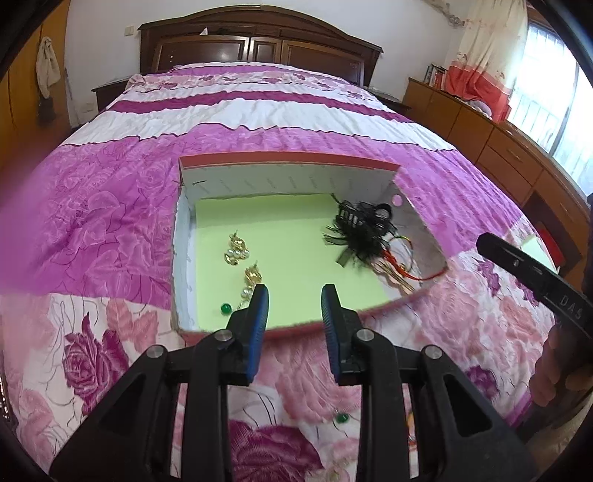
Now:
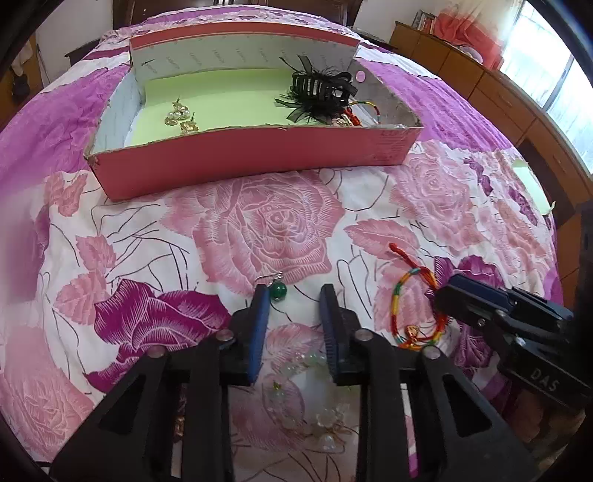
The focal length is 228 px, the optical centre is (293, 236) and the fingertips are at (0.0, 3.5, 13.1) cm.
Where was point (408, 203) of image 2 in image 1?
[427, 340]
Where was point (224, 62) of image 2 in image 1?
[276, 188]
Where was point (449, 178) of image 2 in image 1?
[463, 297]
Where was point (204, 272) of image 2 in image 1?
[286, 412]
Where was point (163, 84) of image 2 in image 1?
[215, 205]
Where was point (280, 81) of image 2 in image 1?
[326, 208]
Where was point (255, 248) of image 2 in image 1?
[321, 393]
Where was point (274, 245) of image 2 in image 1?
[334, 390]
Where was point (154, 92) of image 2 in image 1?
[206, 212]
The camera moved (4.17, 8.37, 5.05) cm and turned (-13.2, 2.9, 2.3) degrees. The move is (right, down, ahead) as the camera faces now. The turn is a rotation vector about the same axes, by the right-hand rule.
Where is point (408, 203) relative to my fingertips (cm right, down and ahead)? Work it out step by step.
In image 1: (427, 340)
Lens distortion: too large to triangulate
Depth by eye ≈ 17.3 cm
Right of the camera ≈ 9.7 cm
Down from the camera ≈ -2.8 cm
Offset = (right, down, depth) - fingertips = (9.7, -2.8, 17.3) - (0.0, 3.5, 13.1) = (9.7, -6.3, 4.2) cm
Is that point where the fingertips would close? no
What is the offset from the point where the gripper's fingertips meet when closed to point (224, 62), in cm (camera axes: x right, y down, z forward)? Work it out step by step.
In image 1: (276, 188)
Lens distortion: too large to triangulate
Depth by eye ≈ 19.6 cm
Right of the camera ≈ -7.9 cm
Down from the camera ≈ -19.9 cm
Offset = (right, down, depth) - fingertips = (-7.9, -19.9, 19.6) - (0.0, 3.5, 13.1) = (-7.9, -23.4, 6.5) cm
Is that point where the fingertips would close? no
